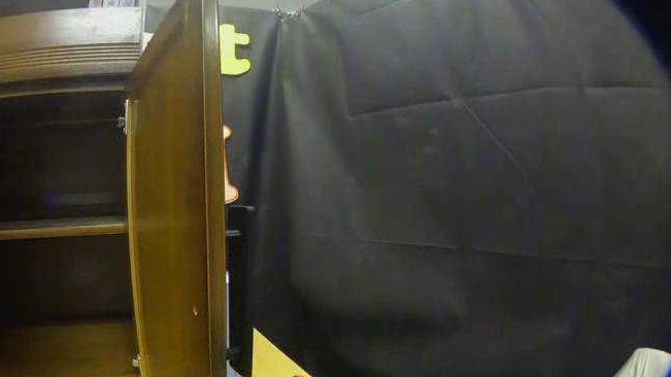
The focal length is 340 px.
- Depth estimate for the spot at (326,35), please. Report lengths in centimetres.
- approximately 131 cm
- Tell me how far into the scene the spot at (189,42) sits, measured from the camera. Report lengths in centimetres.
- approximately 19 cm
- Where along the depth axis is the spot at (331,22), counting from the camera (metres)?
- approximately 1.31 m
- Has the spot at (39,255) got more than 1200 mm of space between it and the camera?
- no
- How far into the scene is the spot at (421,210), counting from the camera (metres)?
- approximately 0.95 m
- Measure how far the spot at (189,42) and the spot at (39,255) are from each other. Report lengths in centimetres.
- approximately 72 cm
